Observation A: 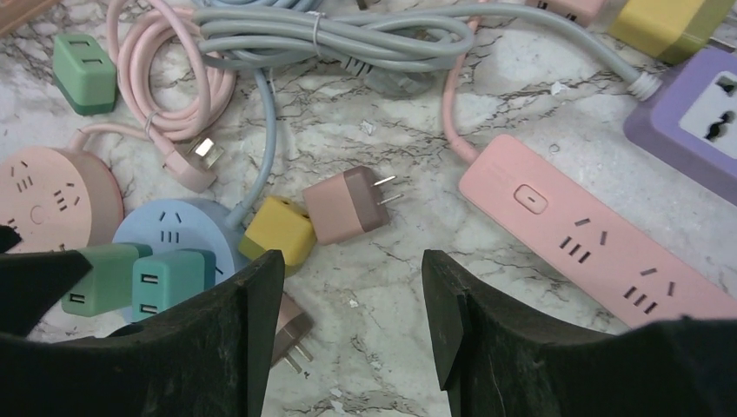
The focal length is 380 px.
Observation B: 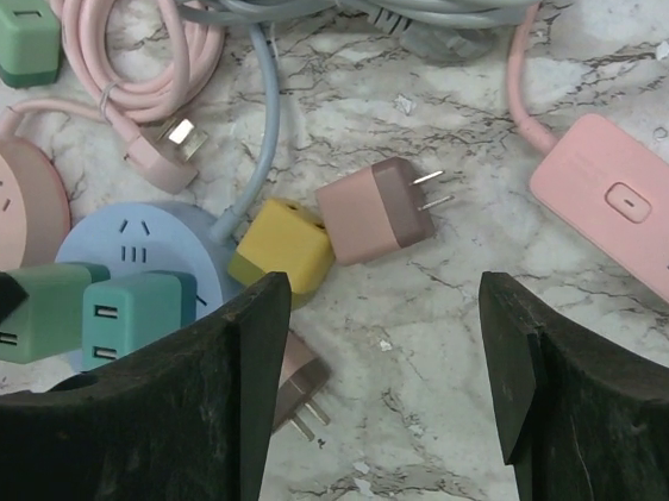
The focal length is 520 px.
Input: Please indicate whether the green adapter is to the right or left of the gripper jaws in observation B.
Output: left
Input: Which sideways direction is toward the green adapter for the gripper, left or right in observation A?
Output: left
